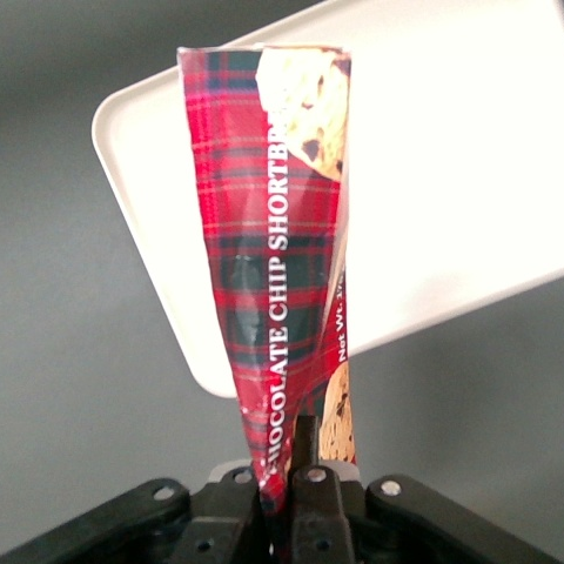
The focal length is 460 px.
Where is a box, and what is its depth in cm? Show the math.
Pixel: (282, 260)
Edge pixels: (264, 47), (273, 508)
Span in pixels = √((273 - 264)² + (508 - 47)²) = 461 px
Real span ≈ 10.0 cm
Distance = focal length × real span / span in pixels = 460 × 10.0 / 461 = 10.0 cm
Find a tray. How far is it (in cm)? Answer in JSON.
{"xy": [470, 176], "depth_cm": 38.4}
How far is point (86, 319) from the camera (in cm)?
41.6
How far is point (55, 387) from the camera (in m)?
0.43
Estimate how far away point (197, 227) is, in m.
0.40
